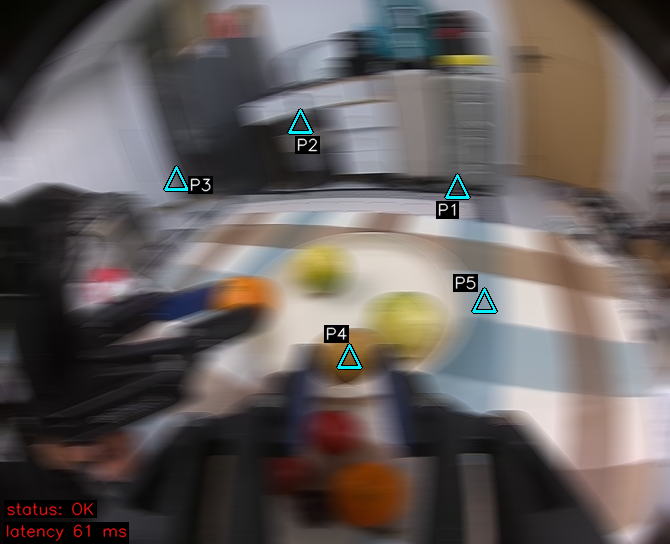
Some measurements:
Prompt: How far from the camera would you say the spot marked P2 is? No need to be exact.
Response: Approx. 179 centimetres

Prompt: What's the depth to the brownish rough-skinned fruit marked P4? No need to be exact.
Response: Approx. 11 centimetres

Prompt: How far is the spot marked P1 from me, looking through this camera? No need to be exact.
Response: Approx. 141 centimetres

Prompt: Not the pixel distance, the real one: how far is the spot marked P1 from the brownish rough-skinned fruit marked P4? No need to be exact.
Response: Approx. 161 centimetres

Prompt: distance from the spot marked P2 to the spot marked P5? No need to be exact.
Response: Approx. 218 centimetres

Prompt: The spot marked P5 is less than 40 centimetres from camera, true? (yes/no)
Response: Yes

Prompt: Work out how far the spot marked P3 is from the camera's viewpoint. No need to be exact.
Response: Approx. 220 centimetres

